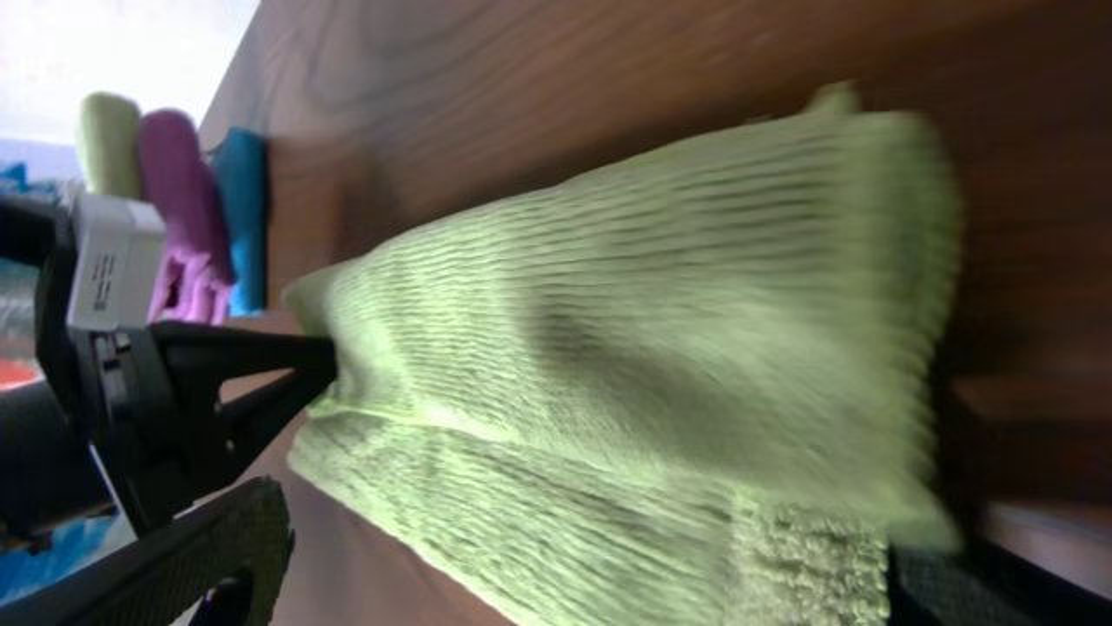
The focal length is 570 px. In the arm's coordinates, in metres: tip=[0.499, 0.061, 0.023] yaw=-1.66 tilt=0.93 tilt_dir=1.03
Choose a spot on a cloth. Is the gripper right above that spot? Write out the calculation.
Cloth: pixel (619, 416)
Going straight down, the gripper lands at: (645, 483)
Error right in the image ~ -0.004 m
Error up in the image ~ 0.013 m
Image right, in the arm's axes = (cos(yaw), sin(yaw)) = (cos(-1.66), sin(-1.66)) = (-0.089, -0.996)
Image up, in the arm's axes = (-sin(yaw), cos(yaw)) = (0.996, -0.089)
Move = error right * image right + error up * image up = -0.004 * (-0.089, -0.996) + 0.013 * (0.996, -0.089) = (0.013, 0.003) m
New position = tip + move = (0.499, 0.061) + (0.013, 0.003) = (0.512, 0.064) m
Length of the move = sqrt(0.013**2 + 0.003**2) = 0.013 m
Lined up (within 0.02 m)? 0.013 < 0.02, so yes
